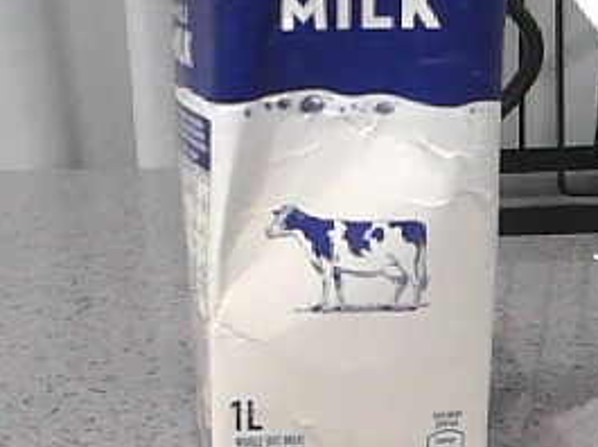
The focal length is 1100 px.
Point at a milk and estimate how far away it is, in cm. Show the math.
Position in the image: (339, 10)
Endpoints: (186, 203), (495, 203)
Size in pixels = 495 - 186 = 309 px
Real size: about 7.6 cm
Distance = focal length * real size / size in pixels = 1100 * 7.6 / 309 = 27.1 cm
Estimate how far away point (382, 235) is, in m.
0.264
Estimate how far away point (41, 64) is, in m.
0.680
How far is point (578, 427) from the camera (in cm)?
34.9
